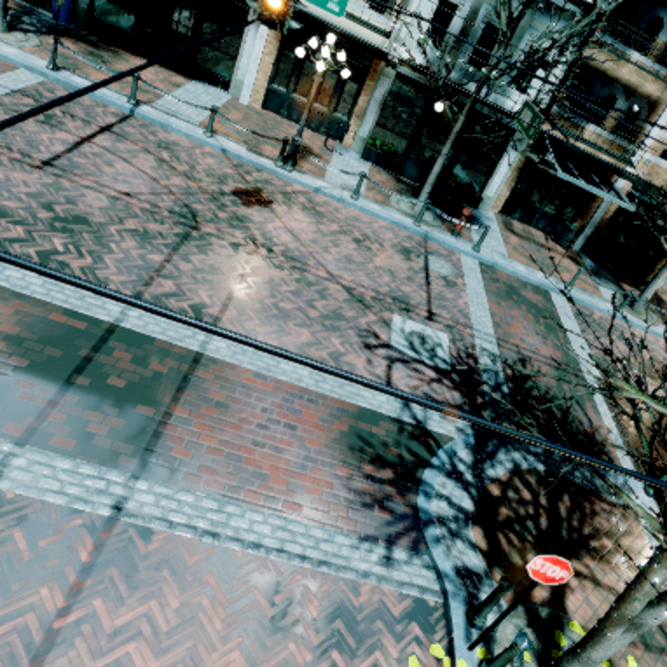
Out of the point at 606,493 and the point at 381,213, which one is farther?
the point at 381,213

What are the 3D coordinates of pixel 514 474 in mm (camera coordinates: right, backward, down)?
(3199, -9481, 2466)

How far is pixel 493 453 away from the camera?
31.8ft

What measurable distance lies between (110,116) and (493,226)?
12.1 metres

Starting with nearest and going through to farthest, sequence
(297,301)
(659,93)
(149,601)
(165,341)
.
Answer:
(149,601), (165,341), (297,301), (659,93)

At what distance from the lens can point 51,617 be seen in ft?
18.9

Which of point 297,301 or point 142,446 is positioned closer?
point 142,446

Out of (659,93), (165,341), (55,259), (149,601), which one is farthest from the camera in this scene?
(659,93)

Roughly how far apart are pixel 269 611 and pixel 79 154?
10536 mm

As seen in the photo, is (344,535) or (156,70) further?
(156,70)

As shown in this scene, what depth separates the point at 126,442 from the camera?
7530 mm

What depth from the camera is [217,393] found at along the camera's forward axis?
8693 millimetres

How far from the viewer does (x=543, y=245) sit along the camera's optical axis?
1970 centimetres

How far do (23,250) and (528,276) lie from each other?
12.9m

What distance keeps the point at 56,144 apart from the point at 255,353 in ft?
23.1

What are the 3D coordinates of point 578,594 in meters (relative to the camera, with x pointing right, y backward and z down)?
(3.58, -7.75, 3.80)

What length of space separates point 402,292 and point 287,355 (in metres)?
11.7

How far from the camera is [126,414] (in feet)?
25.8

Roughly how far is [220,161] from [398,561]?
37.8ft

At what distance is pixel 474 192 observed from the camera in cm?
1980

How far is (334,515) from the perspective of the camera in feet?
25.1

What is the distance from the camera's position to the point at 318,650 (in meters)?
6.23

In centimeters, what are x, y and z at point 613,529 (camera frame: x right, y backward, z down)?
(483, -906, 338)
